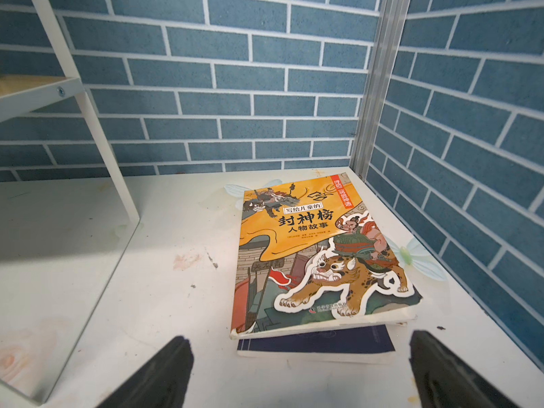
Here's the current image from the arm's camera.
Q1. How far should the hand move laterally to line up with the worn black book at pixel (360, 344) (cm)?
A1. right by 5.7cm

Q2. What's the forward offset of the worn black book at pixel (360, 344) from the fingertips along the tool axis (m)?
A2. 0.070m

